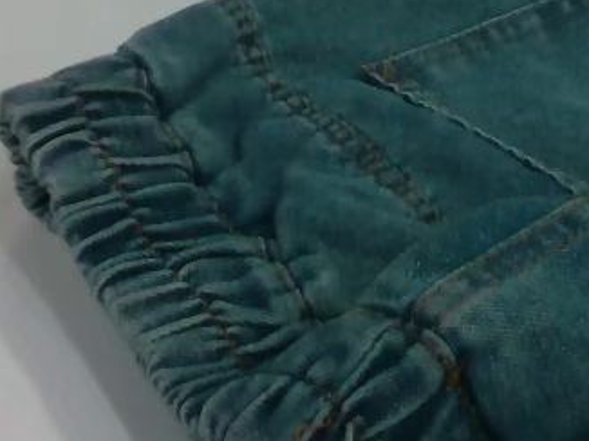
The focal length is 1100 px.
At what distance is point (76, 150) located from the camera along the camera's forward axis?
0.312 meters

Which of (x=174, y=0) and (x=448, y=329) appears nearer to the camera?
(x=448, y=329)

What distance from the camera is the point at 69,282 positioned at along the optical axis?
29.3 cm

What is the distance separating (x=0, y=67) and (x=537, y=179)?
17.8cm

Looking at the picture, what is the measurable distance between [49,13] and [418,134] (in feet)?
0.475

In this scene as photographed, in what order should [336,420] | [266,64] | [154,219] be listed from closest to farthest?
[336,420], [154,219], [266,64]

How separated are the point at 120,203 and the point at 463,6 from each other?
0.172m

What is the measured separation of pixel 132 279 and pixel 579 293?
11.1 centimetres

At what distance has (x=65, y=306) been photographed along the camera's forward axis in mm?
286

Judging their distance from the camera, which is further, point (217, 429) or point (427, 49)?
point (427, 49)

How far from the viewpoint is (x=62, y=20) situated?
1.310ft

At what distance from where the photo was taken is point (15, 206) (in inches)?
12.35

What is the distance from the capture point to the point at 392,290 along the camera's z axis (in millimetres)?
270

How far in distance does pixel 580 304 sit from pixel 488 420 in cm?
4.0

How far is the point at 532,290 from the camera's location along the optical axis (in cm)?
26.4

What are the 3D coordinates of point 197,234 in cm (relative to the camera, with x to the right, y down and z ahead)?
(-2.6, 0.4, 30.3)

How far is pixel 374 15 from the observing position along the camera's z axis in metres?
0.396

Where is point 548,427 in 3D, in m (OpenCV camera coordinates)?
(0.057, 0.047, 0.245)

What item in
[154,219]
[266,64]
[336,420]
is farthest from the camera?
[266,64]

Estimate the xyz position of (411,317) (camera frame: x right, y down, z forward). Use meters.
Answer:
(0.027, 0.023, 0.256)

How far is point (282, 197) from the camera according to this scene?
12.62 inches
